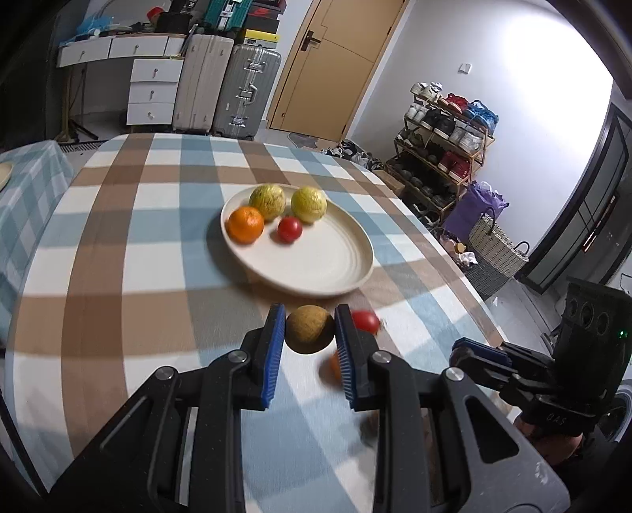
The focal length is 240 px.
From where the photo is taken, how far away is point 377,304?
28.8 centimetres

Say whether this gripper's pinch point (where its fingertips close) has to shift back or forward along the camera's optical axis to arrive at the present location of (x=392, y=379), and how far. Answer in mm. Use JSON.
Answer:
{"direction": "back", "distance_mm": 64}

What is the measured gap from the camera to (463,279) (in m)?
0.433

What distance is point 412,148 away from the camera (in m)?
1.740

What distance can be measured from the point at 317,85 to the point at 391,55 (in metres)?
1.070

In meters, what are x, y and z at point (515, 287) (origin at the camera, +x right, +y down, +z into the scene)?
(2.132, 0.419, 1.816)

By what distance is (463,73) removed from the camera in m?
1.452

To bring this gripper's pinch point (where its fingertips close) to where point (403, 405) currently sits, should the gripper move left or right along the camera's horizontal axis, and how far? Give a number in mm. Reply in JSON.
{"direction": "right", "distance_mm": 27}

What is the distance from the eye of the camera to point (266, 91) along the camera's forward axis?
1.535 m

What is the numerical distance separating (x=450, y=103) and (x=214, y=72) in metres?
1.705

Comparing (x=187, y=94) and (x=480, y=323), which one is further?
(x=187, y=94)

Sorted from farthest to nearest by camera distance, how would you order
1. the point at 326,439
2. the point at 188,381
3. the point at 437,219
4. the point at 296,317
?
the point at 437,219, the point at 326,439, the point at 296,317, the point at 188,381

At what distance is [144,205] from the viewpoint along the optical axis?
265 millimetres

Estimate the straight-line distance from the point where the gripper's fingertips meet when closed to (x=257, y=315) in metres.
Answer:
0.106

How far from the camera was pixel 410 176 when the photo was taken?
5.816 ft

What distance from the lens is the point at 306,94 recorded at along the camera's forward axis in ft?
7.393

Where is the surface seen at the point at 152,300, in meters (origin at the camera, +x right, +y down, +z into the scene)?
(-0.144, 0.049, 0.184)

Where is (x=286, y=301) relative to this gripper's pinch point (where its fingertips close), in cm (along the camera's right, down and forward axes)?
(-2.4, 2.1, 11.5)

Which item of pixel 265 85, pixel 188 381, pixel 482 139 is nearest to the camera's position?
pixel 188 381

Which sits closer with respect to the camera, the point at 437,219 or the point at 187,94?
the point at 187,94

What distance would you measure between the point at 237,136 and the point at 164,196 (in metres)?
1.660

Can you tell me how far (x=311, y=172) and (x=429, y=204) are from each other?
146.8 centimetres

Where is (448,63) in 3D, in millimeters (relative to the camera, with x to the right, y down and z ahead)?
(1346, -1788, 1548)

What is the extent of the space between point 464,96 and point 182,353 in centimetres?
245.5

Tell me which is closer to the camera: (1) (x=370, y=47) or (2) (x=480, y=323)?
(2) (x=480, y=323)

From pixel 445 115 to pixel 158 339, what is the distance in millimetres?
2024

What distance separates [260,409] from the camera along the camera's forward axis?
65mm
